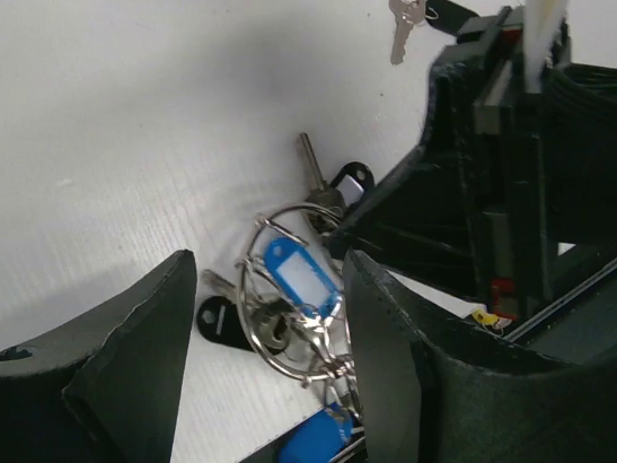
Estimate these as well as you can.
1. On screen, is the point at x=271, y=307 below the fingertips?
Yes
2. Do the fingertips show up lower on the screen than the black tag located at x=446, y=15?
Yes
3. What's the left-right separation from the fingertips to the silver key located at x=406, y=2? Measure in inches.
Right: 3.2 in
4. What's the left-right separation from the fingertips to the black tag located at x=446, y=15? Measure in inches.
Right: 4.2 in
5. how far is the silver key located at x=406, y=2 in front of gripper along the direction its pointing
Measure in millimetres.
207 mm
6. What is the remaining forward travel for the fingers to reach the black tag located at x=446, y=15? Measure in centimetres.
21.0 cm
